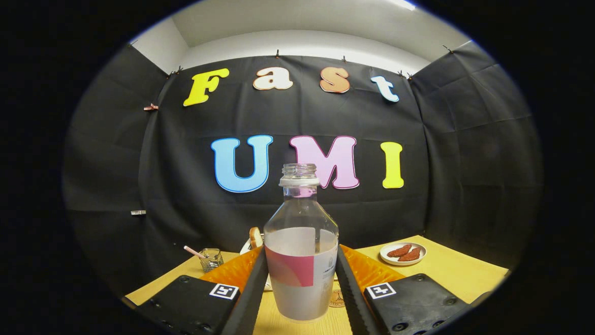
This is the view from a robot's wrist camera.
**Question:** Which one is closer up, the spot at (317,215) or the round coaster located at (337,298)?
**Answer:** The spot at (317,215).

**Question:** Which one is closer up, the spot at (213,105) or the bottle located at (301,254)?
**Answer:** The bottle located at (301,254).

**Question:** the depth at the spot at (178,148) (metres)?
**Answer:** 0.716 m.

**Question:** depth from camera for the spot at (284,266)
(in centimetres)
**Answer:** 10.2 cm.

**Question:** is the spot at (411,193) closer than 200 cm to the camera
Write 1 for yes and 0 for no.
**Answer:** 1

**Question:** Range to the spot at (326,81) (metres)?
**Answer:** 0.925 m.

